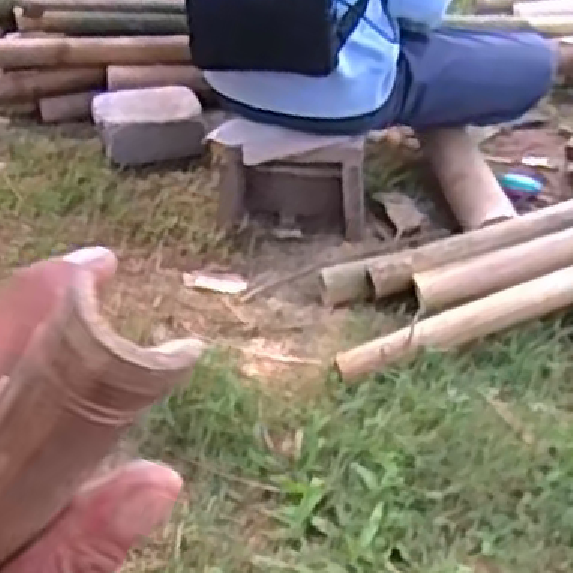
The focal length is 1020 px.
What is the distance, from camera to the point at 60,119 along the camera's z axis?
2.23m

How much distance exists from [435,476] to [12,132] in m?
1.40

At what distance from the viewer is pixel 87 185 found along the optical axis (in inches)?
77.69

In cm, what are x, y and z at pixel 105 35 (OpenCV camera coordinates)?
(-41.2, -57.3, 229.7)

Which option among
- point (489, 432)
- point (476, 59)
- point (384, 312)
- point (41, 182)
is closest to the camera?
point (489, 432)

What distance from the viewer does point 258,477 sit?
1229mm

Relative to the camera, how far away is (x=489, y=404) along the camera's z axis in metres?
1.28

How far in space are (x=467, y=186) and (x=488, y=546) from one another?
784 mm

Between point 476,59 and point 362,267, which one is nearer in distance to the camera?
point 362,267

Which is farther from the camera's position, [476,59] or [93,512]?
[476,59]

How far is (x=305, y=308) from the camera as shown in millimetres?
1562

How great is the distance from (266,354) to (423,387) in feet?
0.84

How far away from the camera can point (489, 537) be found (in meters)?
1.12

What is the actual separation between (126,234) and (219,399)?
54.4 cm

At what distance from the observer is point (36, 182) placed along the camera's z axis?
2013 mm

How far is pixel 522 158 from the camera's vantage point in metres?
2.07

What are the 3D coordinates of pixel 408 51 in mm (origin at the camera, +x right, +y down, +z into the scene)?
(207, -397, 1706)

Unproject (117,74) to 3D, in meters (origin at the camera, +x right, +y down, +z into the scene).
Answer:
(-0.371, -0.466, 2.219)

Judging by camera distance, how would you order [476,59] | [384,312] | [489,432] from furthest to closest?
[476,59], [384,312], [489,432]

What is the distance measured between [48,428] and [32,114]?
213.7cm

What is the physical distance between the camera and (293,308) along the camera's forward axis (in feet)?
5.14

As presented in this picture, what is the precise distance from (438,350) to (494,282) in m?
0.15

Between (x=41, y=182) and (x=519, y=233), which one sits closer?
(x=519, y=233)
